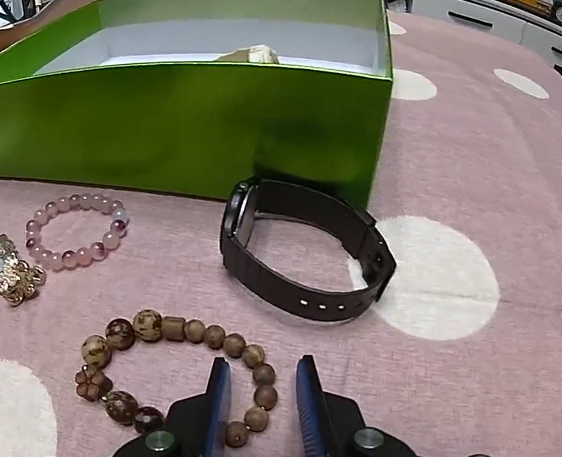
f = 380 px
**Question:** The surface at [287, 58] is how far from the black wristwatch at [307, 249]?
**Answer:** 8.8 inches

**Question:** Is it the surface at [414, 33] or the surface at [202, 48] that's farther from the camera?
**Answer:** The surface at [414, 33]

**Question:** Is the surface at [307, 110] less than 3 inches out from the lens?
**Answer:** No

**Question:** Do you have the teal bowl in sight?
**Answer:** No

